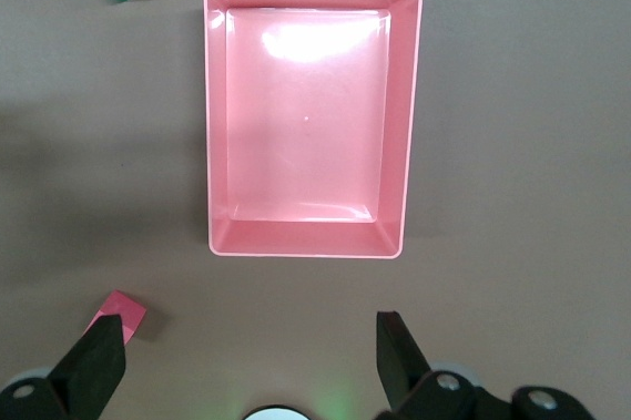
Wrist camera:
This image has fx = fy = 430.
- Is the pink bin @ (406, 116) on the gripper's right or left side?
- Right.
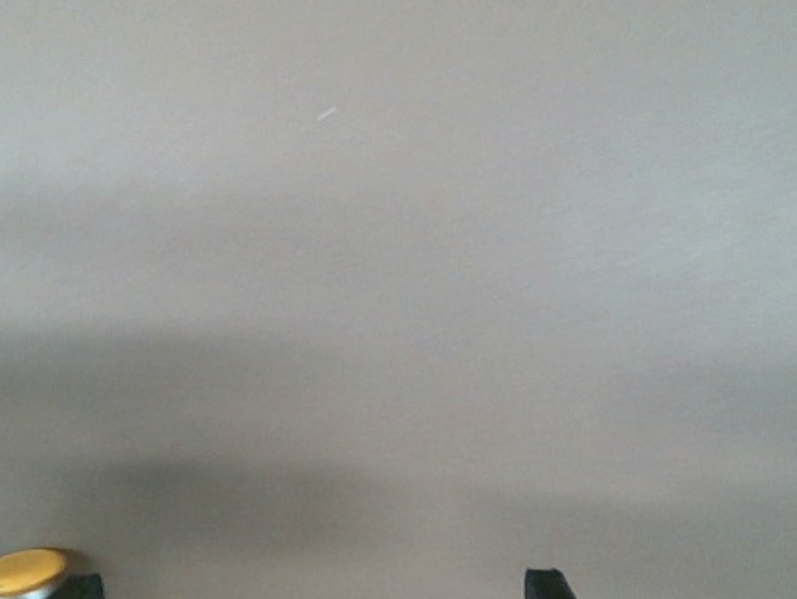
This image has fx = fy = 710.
- Is the orange cap @ (17, 574) on the gripper's right or left side?
- Left.
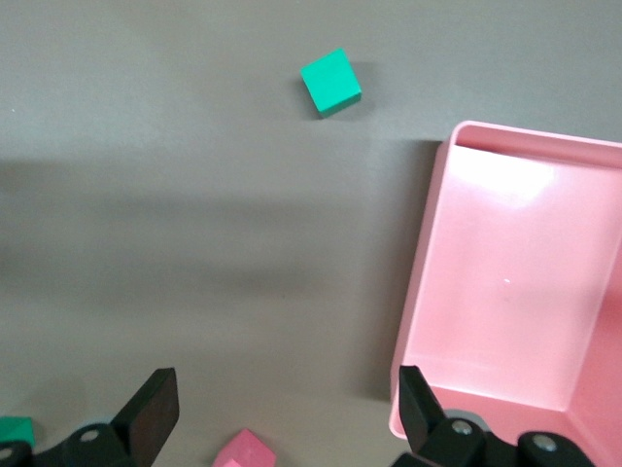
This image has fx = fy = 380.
- Is the tray @ (514, 293) on the gripper's right or left side?
- Right.
